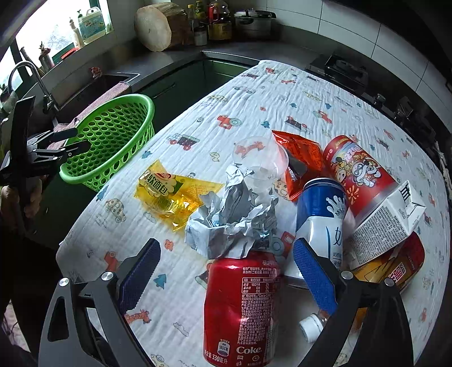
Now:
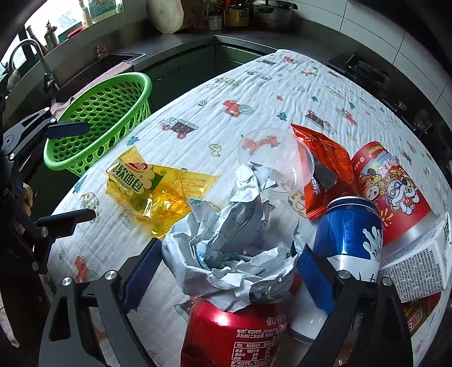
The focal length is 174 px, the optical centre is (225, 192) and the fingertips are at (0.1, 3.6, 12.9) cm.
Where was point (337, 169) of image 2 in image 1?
[308, 160]
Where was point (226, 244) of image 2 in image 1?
[230, 215]
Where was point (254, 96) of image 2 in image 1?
[242, 110]
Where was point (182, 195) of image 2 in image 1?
[196, 198]
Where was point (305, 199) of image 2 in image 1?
[287, 186]
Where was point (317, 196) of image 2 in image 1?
[295, 182]
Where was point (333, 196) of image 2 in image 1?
[306, 180]
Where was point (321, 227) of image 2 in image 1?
[298, 203]
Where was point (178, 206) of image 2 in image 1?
[193, 207]
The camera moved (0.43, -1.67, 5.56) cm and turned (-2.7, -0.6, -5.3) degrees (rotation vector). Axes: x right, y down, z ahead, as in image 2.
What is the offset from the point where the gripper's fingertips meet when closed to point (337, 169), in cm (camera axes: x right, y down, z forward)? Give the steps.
Match in image 1: (308, 160)
Lens distortion: too large to triangulate
Depth ≈ 13.3 cm
Right of the camera ≈ 10.1 cm
Down from the camera ≈ -2.1 cm
From the fingertips = (right, down, depth) - fingertips = (10.1, -2.1, 13.3) - (0.1, 3.6, 12.9) = (10.0, -5.7, 0.4) cm
Between the fingers? no
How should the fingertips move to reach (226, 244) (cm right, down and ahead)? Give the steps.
Match in image 1: (230, 215)
Lens distortion: small
Without the rotation = (230, 215) rotated by (2.7, 0.6, 5.3) degrees = (230, 207)
Shift in y = 207 - 244 = -37 px
Pixels from centre = 207 - 192 = 15 px
Depth = (focal length × move down - pixels from centre × move ahead) / shift = (174 × (-1.67) - 15 × 5.56) / (-37) = (-290.58 - 83.4) / (-37) = -373.98 / (-37) = 10.1 cm
Right of the camera = (x - centre x) × depth / focal length = (226 - 225) × 10.1 / 174 = 0.1 cm
Down from the camera = (y - centre y) × depth / focal length = (244 - 192) × 10.1 / 174 = 3.0 cm
From the fingertips = (right, down, depth) - fingertips = (0.1, 3.0, 10.1) - (0.1, 3.6, 12.9) = (0.0, -0.6, -2.8) cm
Between the fingers? maybe
